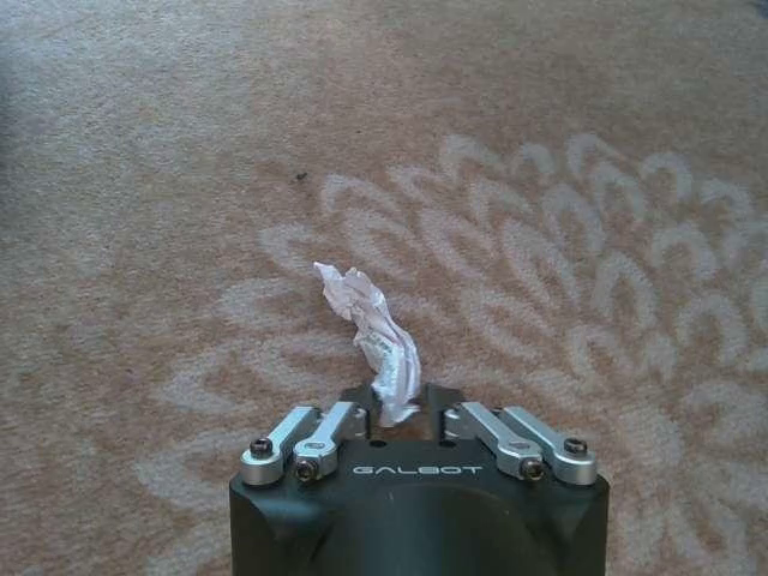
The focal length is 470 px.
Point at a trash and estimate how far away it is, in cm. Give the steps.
Location: (365, 316)
Edge pixels: (347, 272), (412, 414)
Size in the image = √((412 − 347)² + (414 − 272)²) = 156 px
Actual size ≈ 8.0 cm
Distance = focal length × actual size / size in the image = 470 × 8.0 / 156 = 24.1 cm
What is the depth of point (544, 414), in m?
0.223
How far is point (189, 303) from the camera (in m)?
0.250
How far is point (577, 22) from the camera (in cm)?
46.0
